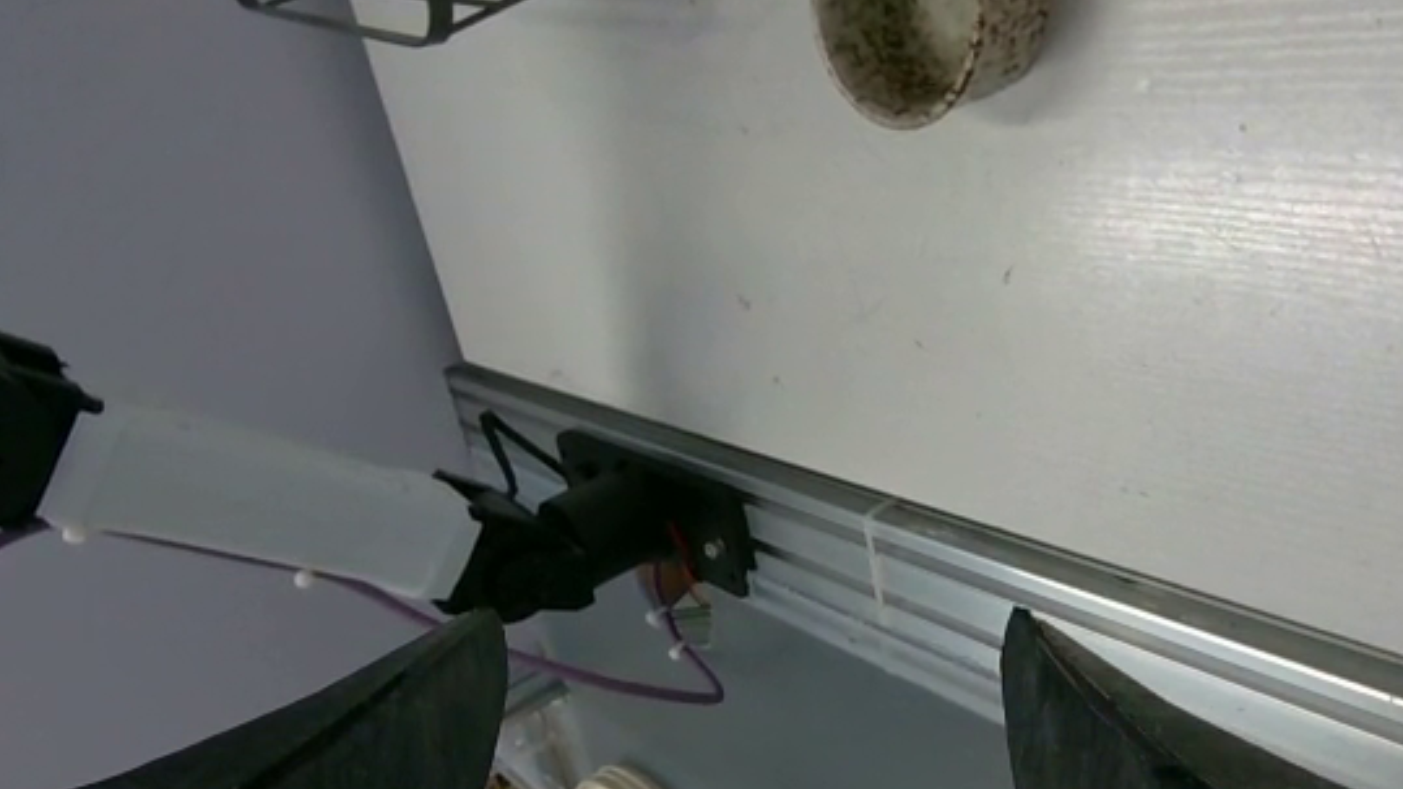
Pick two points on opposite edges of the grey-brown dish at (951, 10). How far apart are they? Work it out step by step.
True size ≈ 7.6 cm
Edge pixels: (813, 10), (1047, 10)
Size in the image = 1047 − 813 = 234 px
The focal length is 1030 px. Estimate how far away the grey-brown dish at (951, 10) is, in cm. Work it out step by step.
Depth = focal length × true size / size in the image = 1030 × 7.6 / 234 = 33.5 cm
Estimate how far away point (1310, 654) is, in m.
0.339
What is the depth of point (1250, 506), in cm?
33.5
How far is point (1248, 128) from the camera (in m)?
0.286
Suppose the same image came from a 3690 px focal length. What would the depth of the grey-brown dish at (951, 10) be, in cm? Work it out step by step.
Depth = focal length × true size / size in the image = 3690 × 7.6 / 234 = 119.8 cm
